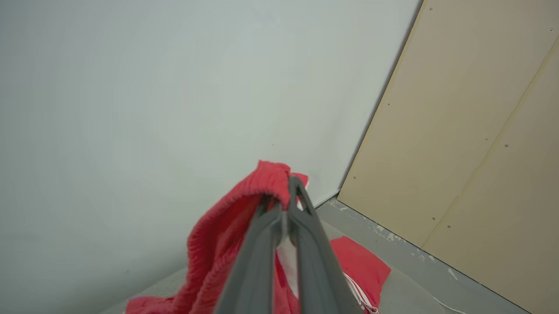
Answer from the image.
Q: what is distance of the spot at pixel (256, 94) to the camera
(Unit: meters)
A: 0.519 meters
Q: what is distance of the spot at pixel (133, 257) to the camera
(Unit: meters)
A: 0.452 meters
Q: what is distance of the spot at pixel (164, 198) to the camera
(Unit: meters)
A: 0.450 meters
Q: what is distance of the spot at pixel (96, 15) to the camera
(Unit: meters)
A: 0.263 meters
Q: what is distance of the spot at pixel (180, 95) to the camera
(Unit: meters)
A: 0.386 meters
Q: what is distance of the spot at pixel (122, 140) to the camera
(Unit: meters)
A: 0.347 meters
